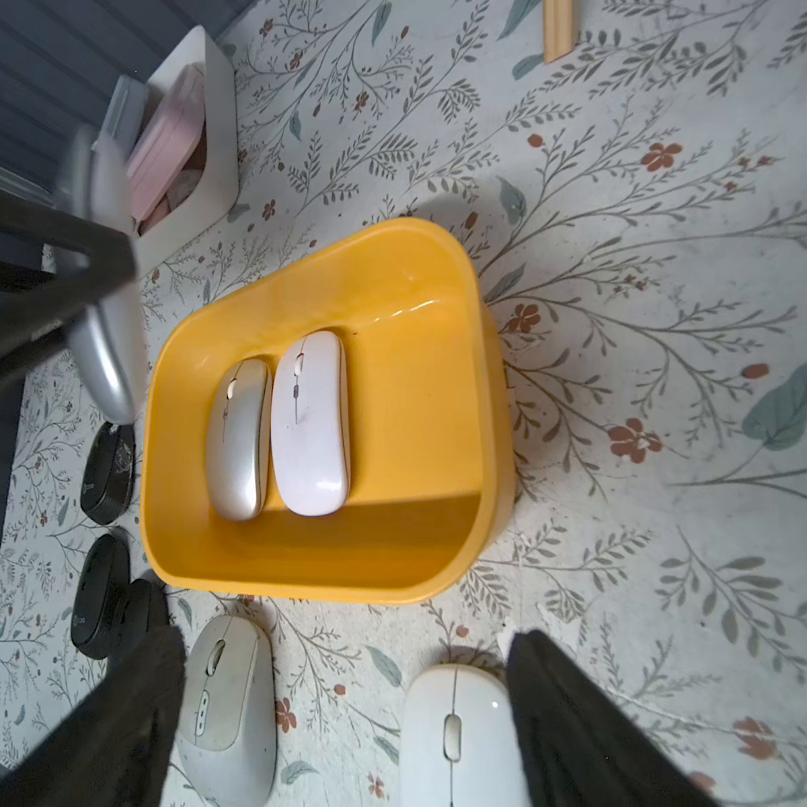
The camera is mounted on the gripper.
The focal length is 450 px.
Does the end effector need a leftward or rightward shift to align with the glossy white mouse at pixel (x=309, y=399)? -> left
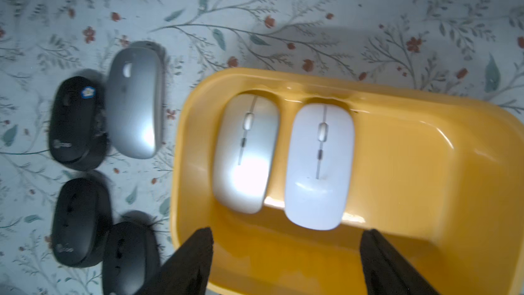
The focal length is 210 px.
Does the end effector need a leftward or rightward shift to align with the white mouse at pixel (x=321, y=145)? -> right
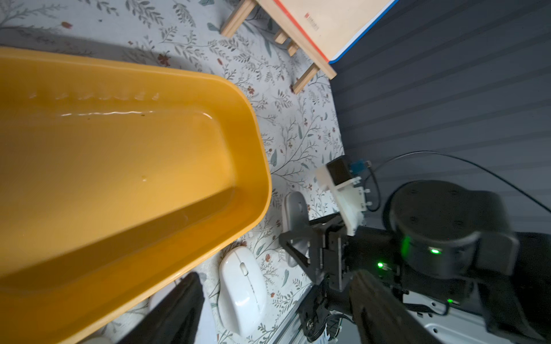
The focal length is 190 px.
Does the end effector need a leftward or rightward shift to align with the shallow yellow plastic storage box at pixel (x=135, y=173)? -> left
